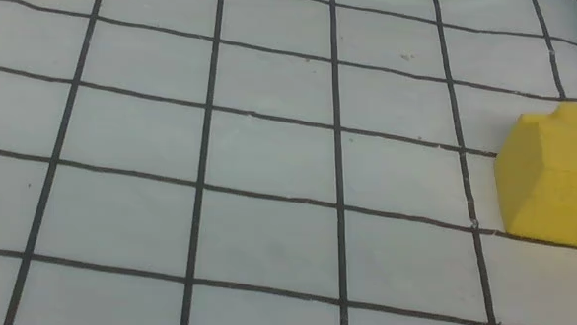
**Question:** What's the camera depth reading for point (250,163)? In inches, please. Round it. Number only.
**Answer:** 13

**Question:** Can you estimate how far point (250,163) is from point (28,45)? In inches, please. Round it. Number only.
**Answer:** 4

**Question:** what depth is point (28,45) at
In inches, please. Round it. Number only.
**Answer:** 14

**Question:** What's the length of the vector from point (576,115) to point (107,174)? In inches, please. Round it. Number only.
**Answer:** 7

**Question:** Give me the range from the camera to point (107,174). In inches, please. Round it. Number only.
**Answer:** 12

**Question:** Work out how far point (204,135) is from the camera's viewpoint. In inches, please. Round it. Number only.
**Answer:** 13

